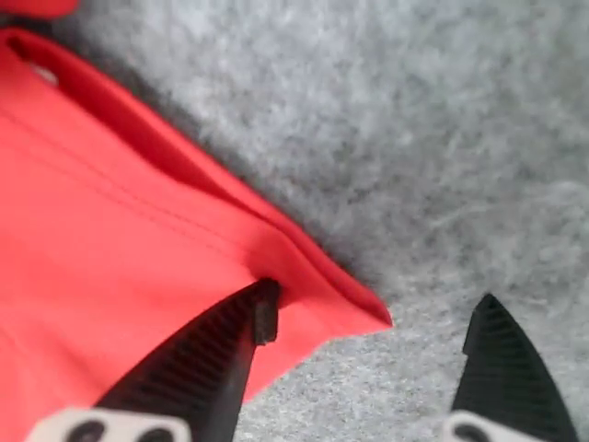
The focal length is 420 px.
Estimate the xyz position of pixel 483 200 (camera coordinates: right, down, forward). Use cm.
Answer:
(4.5, -0.4, 10.0)

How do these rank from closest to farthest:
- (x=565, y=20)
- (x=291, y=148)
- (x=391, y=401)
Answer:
1. (x=565, y=20)
2. (x=291, y=148)
3. (x=391, y=401)

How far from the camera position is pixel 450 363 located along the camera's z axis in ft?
0.47

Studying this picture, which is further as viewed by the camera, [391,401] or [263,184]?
[391,401]

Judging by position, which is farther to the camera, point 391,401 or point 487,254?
point 391,401

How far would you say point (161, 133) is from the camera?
0.09 metres

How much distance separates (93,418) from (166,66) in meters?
0.07

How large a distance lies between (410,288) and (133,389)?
77 mm

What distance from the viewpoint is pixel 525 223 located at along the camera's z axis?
0.10 m

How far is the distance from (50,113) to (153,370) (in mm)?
62

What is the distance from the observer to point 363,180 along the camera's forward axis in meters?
0.10

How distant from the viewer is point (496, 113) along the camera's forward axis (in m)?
0.09

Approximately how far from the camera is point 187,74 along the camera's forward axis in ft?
0.28

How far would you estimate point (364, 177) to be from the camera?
0.10 metres

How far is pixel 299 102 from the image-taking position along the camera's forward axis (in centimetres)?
8.7

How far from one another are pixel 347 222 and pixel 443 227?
0.02 m

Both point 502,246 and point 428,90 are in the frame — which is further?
point 502,246

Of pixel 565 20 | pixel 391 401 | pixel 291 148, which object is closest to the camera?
pixel 565 20

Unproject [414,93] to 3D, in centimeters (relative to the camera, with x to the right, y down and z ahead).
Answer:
(2.5, -2.5, 8.4)

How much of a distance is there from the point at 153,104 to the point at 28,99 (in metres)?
0.03

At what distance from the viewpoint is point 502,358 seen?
0.293 feet

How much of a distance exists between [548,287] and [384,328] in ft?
0.15

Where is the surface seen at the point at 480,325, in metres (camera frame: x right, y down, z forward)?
(0.046, 0.026, 0.102)
